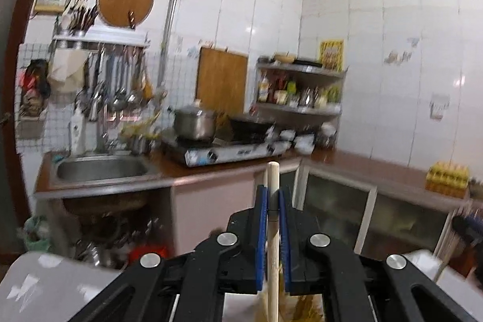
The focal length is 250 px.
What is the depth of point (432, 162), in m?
1.52
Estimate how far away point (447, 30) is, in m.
1.37
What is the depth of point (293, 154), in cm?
167.1
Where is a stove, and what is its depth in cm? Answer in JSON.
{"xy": [189, 152], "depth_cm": 111.0}
